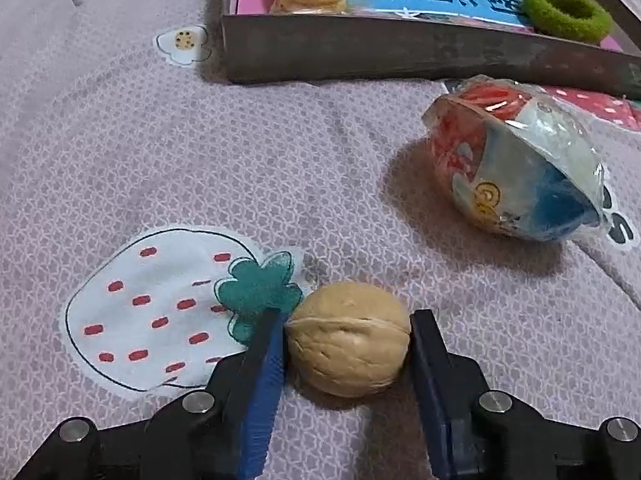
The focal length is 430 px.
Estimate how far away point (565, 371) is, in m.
0.121
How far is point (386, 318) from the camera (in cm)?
10.9
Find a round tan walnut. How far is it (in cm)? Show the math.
Position in the image: (346, 337)
Endpoints: (287, 340), (409, 340)
Size in the image = 409 - 287 = 122 px
Actual size: about 3.2 cm
Distance = focal length * actual size / size in the image = 430 * 3.2 / 122 = 11.3 cm
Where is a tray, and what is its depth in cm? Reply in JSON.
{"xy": [428, 54], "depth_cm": 20.5}
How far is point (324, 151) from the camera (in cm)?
16.8
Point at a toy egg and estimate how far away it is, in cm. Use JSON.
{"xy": [517, 167], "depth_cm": 12.3}
